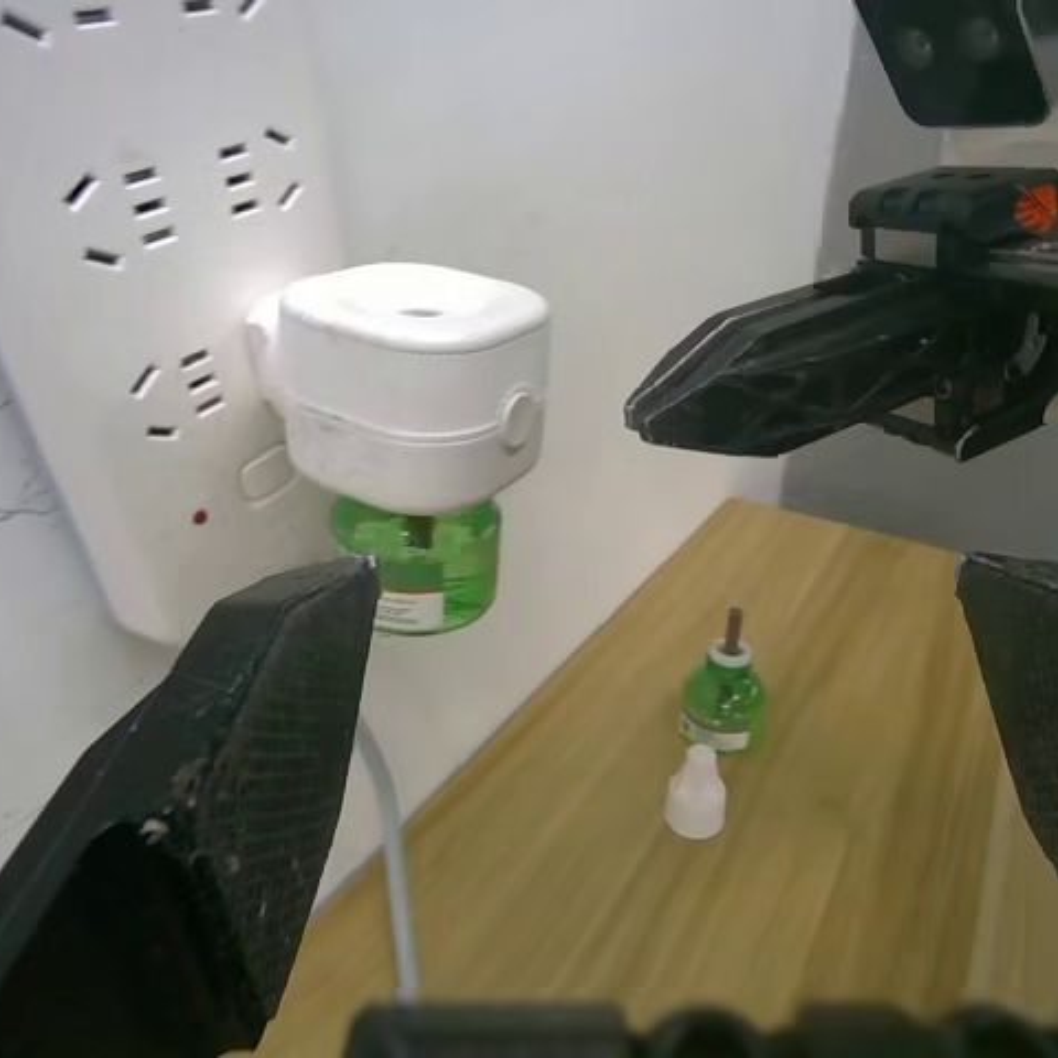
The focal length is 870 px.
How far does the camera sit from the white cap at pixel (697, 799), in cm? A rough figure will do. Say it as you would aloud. Thirty-nine centimetres
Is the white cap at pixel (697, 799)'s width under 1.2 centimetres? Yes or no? No
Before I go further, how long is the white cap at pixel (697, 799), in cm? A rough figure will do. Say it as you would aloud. Four centimetres
